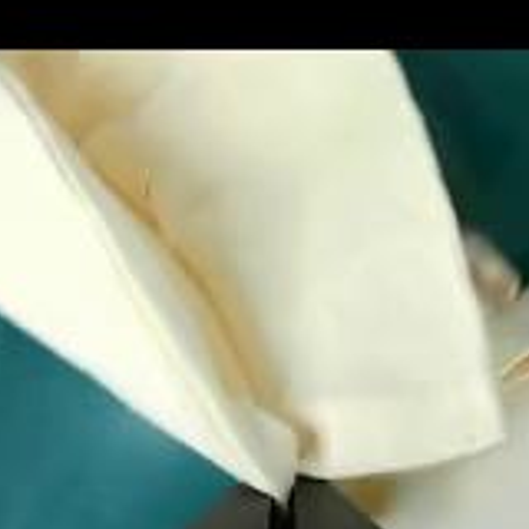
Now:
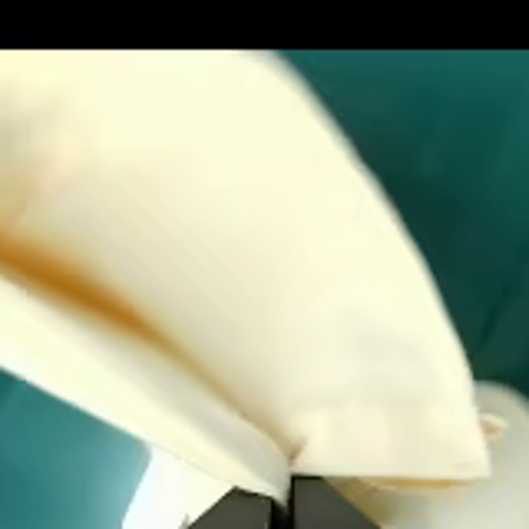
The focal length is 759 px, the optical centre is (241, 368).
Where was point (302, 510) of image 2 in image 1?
on the gripper
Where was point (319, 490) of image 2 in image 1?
on the gripper
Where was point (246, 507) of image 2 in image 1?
on the gripper
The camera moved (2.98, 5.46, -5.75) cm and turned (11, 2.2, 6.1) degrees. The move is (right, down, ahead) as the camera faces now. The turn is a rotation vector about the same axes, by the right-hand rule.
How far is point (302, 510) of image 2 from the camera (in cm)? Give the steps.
In image 1: it moves with the camera, so can't triangulate
Estimated depth ≈ 14.0 cm
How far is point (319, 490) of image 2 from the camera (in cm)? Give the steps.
In image 1: it moves with the camera, so can't triangulate
Estimated depth ≈ 14.9 cm
